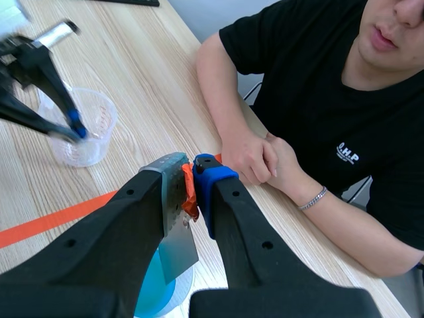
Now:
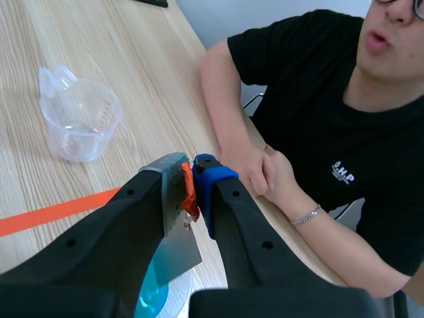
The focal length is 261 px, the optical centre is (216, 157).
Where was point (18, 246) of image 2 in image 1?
[33, 250]
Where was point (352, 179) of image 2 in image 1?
[356, 158]
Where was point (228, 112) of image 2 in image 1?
[225, 104]
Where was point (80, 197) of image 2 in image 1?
[87, 200]
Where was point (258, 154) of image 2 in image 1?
[258, 142]
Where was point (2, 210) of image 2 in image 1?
[16, 218]
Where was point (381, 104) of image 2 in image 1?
[380, 79]
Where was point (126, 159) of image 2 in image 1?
[128, 160]
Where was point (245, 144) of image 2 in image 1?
[244, 134]
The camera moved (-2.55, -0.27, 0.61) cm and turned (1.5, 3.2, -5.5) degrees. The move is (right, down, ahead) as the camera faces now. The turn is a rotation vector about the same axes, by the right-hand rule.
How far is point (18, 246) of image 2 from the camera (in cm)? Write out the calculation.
Match in image 1: (33, 250)
Lens distortion: small
Without the rotation = (33, 250) rotated by (-1.5, -3.2, 5.5) degrees = (0, 242)
Disparity in x = 0 - 18 = -18 px
Pixels from centre = 0 - 216 = -216 px
Depth = (focal length × move right - pixels from centre × move ahead) / disparity = (261 × (-2.55) - (-216) × 0.61) / (-18) = (-665.55 - (-131.76)) / (-18) = -533.79 / (-18) = 29.7 cm
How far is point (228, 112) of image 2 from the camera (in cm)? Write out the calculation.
Match in image 1: (225, 104)
Lens distortion: small
Without the rotation = (225, 104) rotated by (-1.5, -3.2, 5.5) degrees = (215, 112)
Disparity in x = 215 - 228 = -13 px
Pixels from centre = 215 - 216 = -1 px
Depth = (focal length × move right - pixels from centre × move ahead) / disparity = (261 × (-2.55) - (-1) × 0.61) / (-13) = (-665.55 - (-0.61)) / (-13) = -664.94 / (-13) = 51.1 cm
